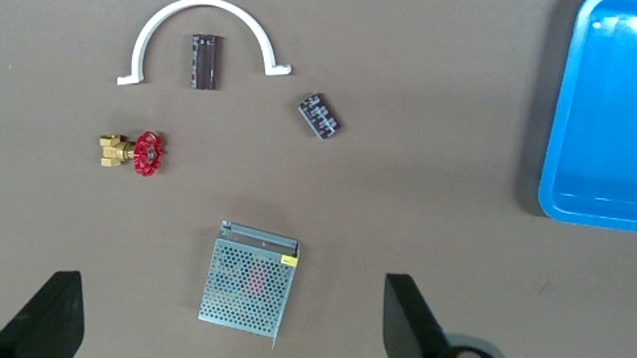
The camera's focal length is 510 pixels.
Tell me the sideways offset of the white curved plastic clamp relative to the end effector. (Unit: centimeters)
It's 1.6 cm to the right.

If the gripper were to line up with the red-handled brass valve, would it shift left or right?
Left, as far as I can tell.

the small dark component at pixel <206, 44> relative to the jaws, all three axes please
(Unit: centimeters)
Roughly 5.7 cm to the left, 9.8 cm up and 42.1 cm forward.

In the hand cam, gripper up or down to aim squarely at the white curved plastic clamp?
Up in the wrist-cam view.

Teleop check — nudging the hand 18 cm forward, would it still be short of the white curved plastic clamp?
yes

